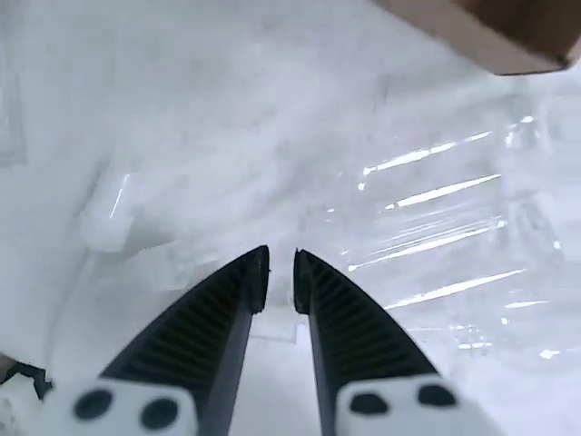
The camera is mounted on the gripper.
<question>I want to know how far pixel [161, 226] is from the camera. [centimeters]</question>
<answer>20.4 centimeters.</answer>
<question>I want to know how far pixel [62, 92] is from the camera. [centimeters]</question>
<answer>18.5 centimeters.</answer>
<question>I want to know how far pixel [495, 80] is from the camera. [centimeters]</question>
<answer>18.4 centimeters.</answer>
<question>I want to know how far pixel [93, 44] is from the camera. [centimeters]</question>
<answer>17.9 centimeters.</answer>
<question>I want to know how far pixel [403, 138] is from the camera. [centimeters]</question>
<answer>19.1 centimeters.</answer>
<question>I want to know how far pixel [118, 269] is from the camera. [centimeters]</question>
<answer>21.2 centimeters.</answer>
